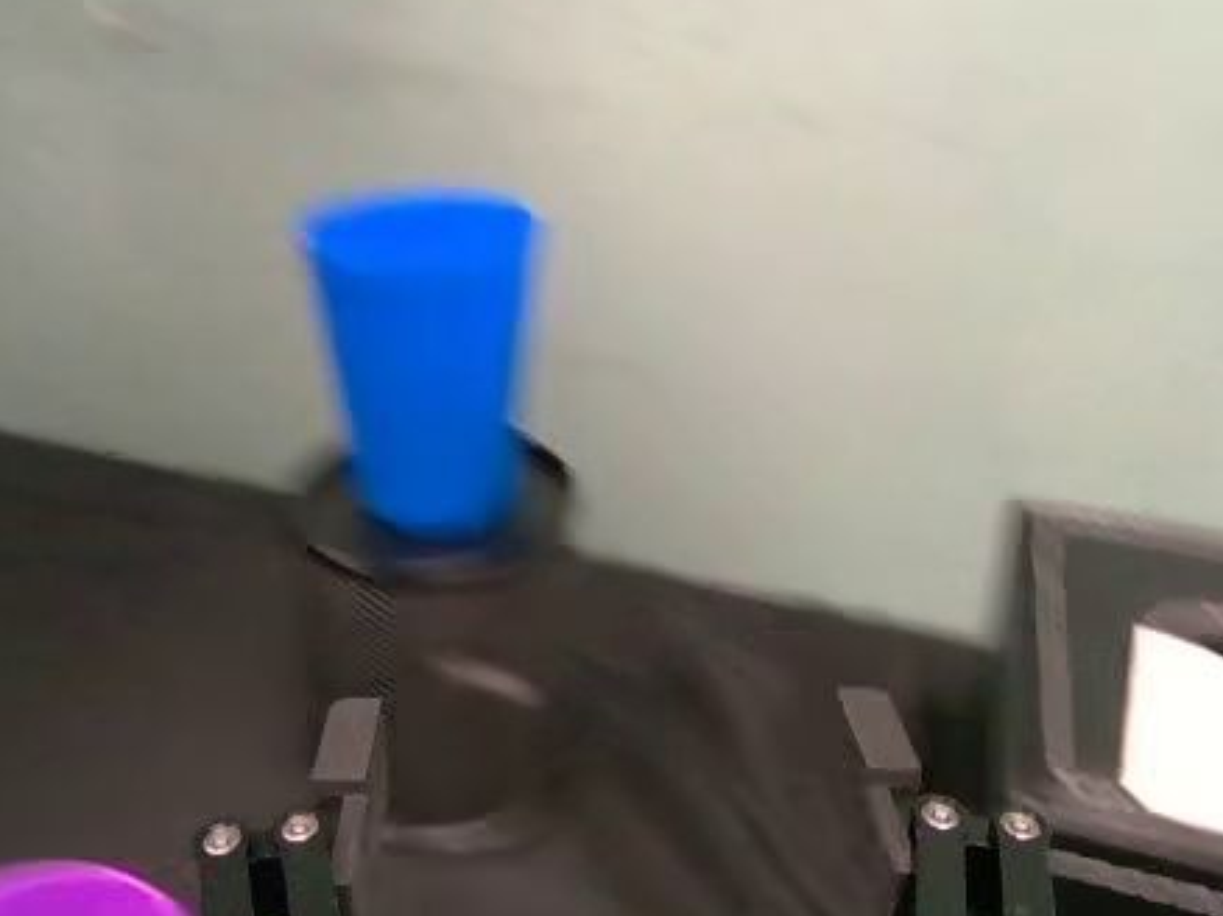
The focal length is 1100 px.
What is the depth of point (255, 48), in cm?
77.2
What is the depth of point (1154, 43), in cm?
57.5
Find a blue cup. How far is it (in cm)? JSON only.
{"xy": [414, 406], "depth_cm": 28.7}
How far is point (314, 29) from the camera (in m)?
0.750
